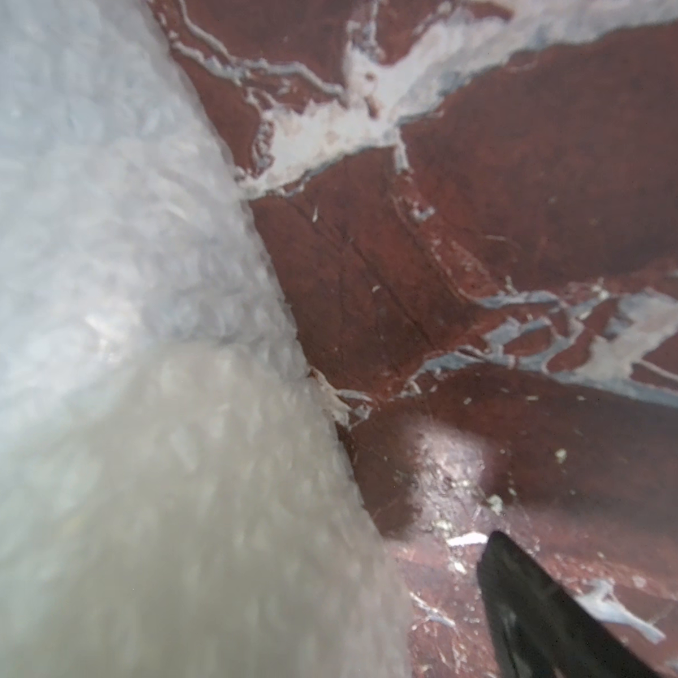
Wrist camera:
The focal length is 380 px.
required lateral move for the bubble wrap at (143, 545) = left
